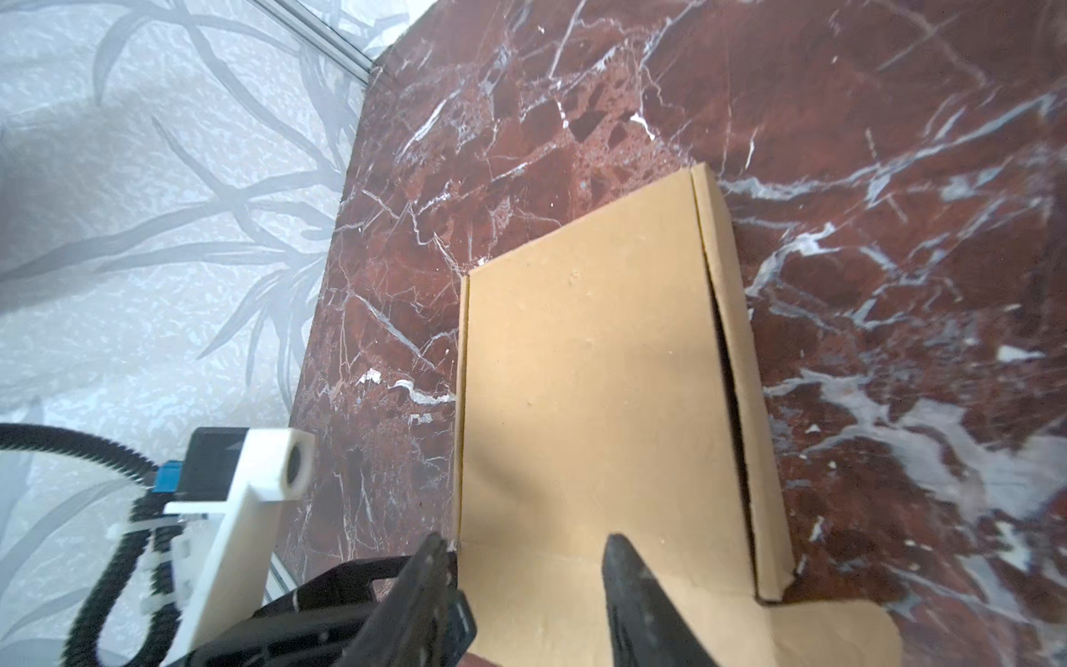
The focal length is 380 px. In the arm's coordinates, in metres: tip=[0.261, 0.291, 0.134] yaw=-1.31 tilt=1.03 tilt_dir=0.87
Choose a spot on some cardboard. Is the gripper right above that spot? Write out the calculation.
Cardboard: at (613, 436)
Where the gripper would land: (644, 521)
Offset right in the picture ≈ -0.011 m
Offset up in the picture ≈ 0.030 m
Picture right, in the arm's axes = (cos(yaw), sin(yaw)) = (cos(-1.31), sin(-1.31)) = (0.258, -0.966)
Picture up, in the arm's axes = (-sin(yaw), cos(yaw)) = (0.966, 0.258)
Move = offset right · picture right + offset up · picture up = -0.011 · (0.258, -0.966) + 0.030 · (0.966, 0.258) = (0.026, 0.018) m
New position = tip + move = (0.261, 0.291) + (0.026, 0.018) = (0.287, 0.309) m
Length of the move = √(0.026² + 0.018²) = 0.032 m
Lined up (within 0.02 m)? 0.032 ≥ 0.02, so no
